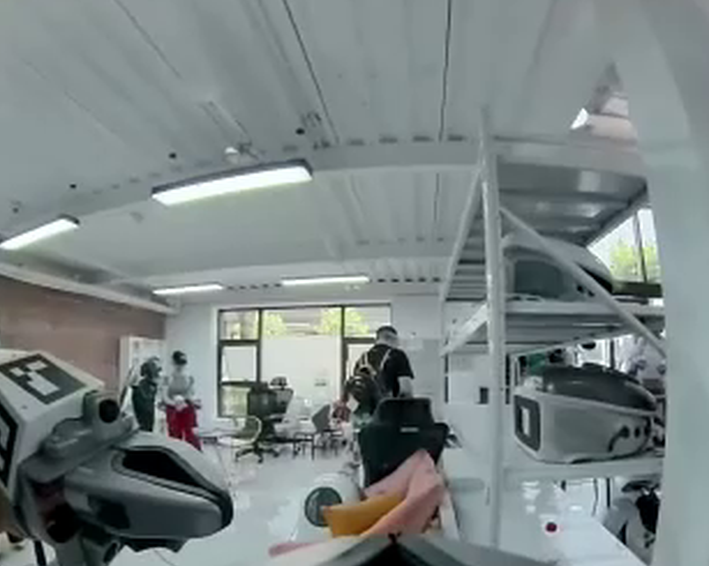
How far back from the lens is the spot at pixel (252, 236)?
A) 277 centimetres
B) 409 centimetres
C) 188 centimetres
B
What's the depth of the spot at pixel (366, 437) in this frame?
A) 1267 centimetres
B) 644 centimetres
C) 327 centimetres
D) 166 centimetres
D
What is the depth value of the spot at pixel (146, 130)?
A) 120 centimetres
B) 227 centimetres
B
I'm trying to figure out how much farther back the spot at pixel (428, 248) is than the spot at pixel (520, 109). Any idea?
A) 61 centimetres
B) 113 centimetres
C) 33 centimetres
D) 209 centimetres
D
